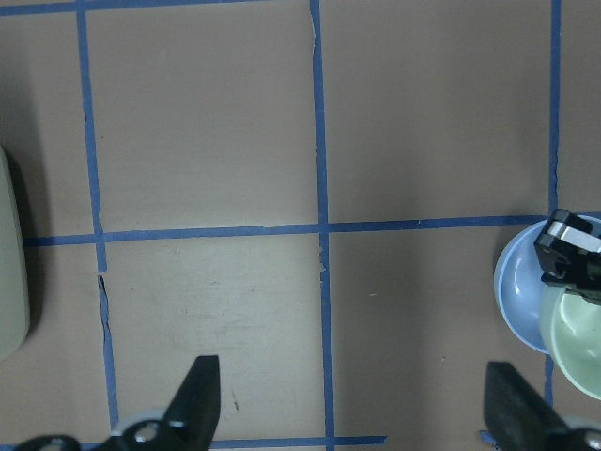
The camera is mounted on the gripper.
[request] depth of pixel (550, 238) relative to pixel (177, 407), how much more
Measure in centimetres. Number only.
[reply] 23.8
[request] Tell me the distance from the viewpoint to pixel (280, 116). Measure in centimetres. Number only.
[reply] 45.0
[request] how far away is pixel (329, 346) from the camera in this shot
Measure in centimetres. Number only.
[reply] 47.3
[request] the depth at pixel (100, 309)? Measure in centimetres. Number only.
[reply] 47.6
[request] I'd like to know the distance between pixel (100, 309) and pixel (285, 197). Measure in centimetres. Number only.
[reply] 23.6
